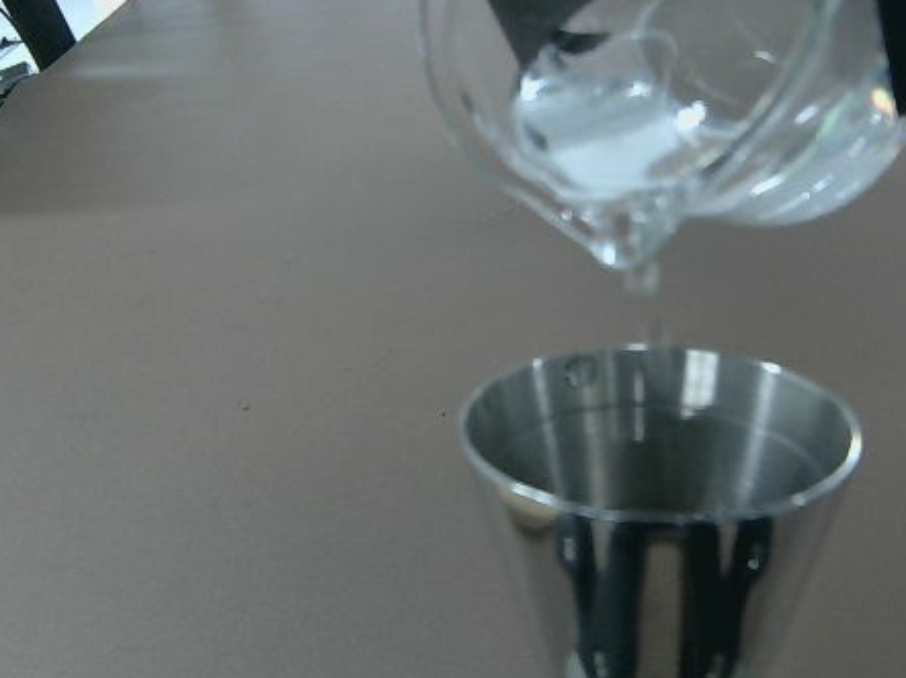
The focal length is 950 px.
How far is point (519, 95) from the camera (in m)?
0.125
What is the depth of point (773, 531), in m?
0.096
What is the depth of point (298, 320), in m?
0.487
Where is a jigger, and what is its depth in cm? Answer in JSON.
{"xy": [663, 482], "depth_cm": 14.2}
